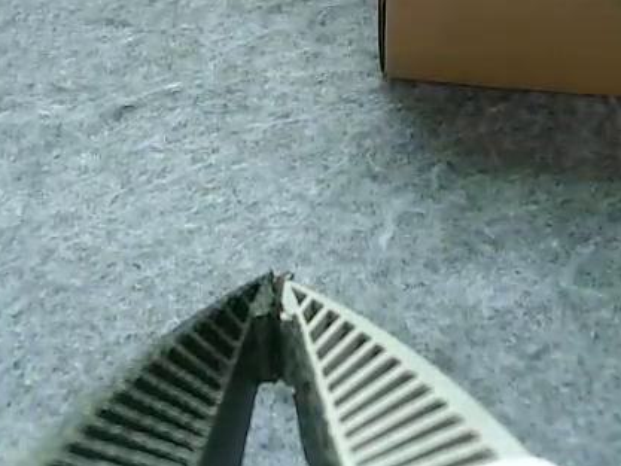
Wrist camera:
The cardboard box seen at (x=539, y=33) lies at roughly 16.5 cm from the camera.
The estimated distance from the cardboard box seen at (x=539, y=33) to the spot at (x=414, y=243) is 6.2 cm.
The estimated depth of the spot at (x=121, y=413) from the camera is 9.4 cm.
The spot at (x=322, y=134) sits 19.4 cm from the camera.
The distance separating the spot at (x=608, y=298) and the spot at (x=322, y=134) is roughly 8.7 cm.
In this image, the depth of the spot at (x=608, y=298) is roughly 16.8 cm.
